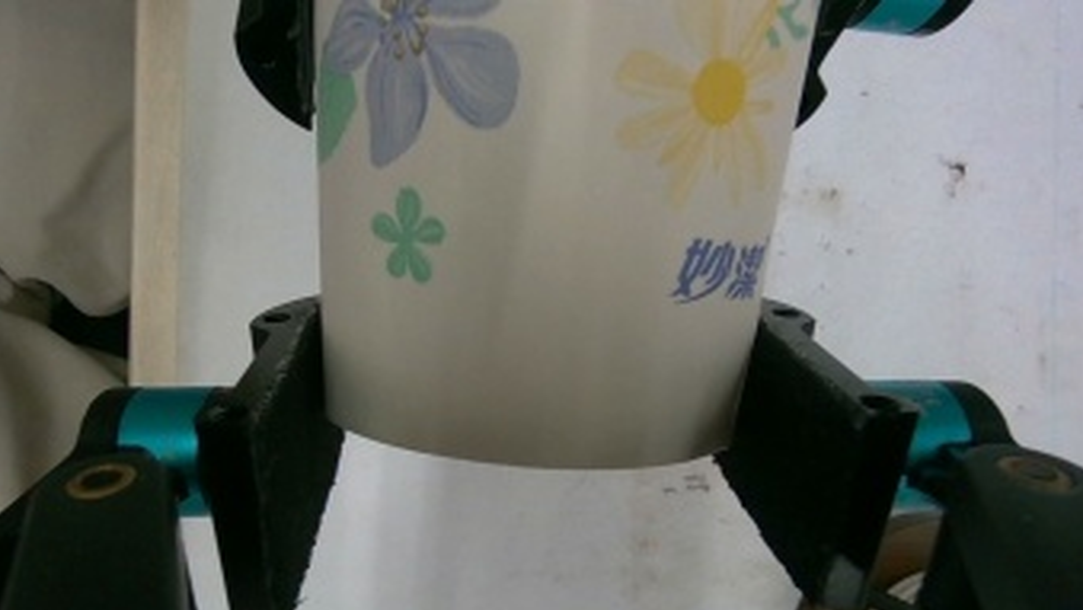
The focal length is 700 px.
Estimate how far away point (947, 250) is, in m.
0.24
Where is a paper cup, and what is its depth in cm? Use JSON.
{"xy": [557, 132], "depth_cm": 6.1}
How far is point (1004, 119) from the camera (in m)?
0.24
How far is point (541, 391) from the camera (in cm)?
6.8
